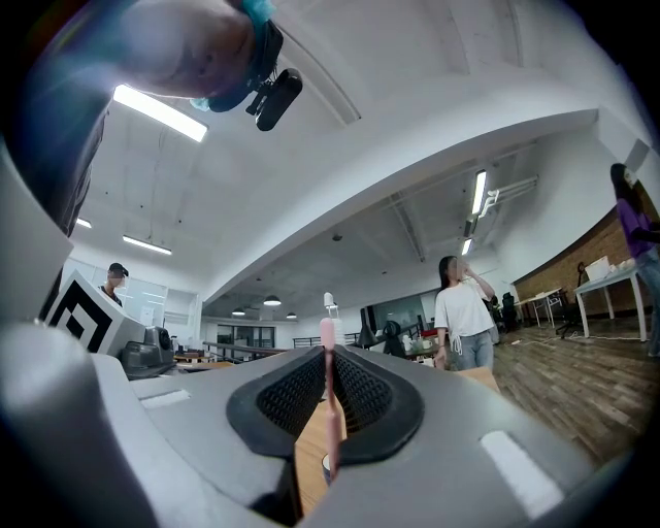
**does the spot at (430, 246) exceed 2 m in distance from the camera
[1] Yes
[2] No**
1

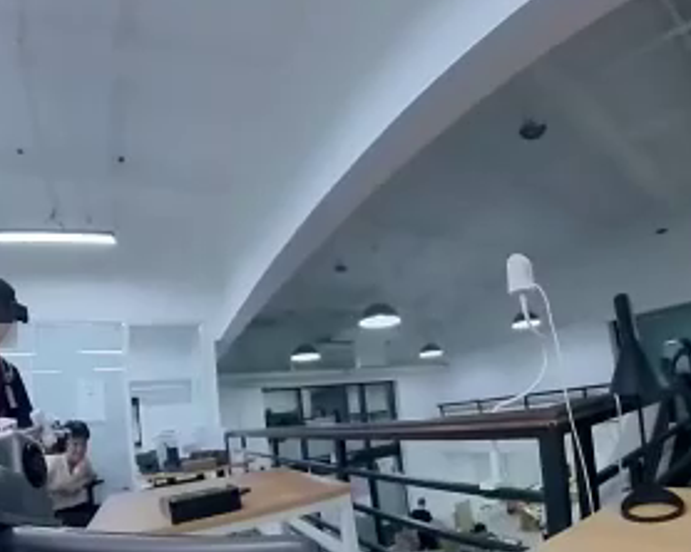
**does the spot at (403, 187) exceed 2 m in distance from the camera
[1] Yes
[2] No**
1

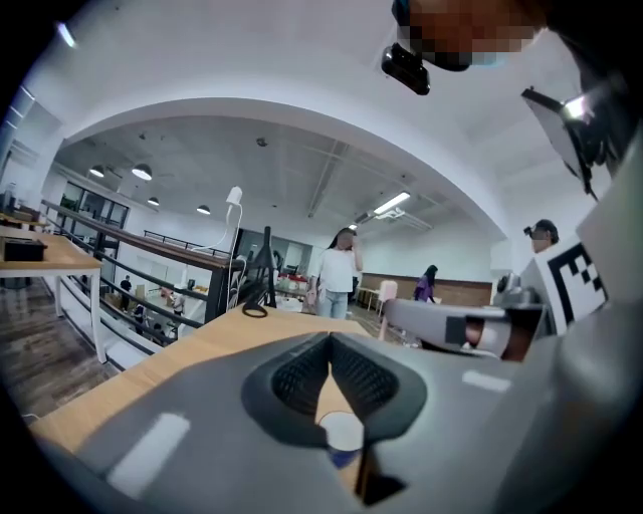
**does the spot at (385, 209) exceed 2 m in distance from the camera
[1] Yes
[2] No**
1

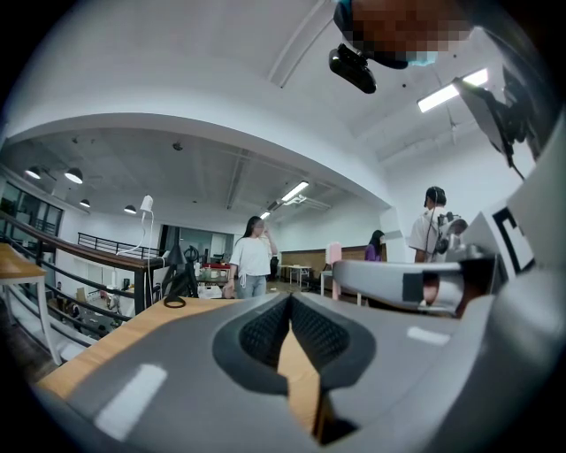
**does the spot at (334, 134) exceed 3.3 m in distance from the camera
[1] No
[2] Yes**
1

